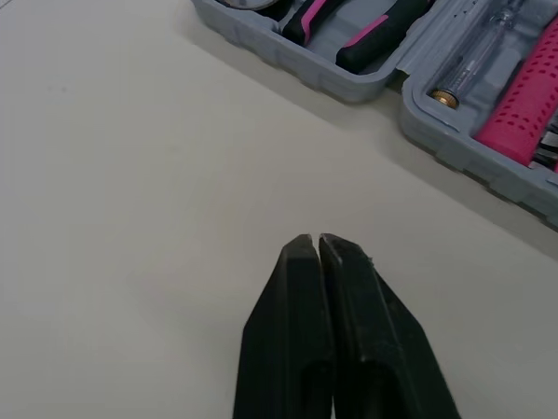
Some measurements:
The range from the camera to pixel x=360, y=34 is 6.5 in.
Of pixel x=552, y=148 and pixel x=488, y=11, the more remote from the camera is pixel x=488, y=11.
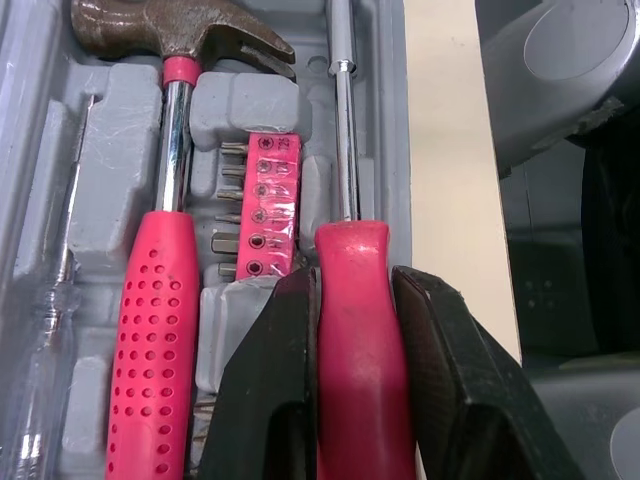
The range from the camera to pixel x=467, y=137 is 5.9 in.
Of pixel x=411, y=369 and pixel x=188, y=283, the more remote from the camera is pixel x=188, y=283.
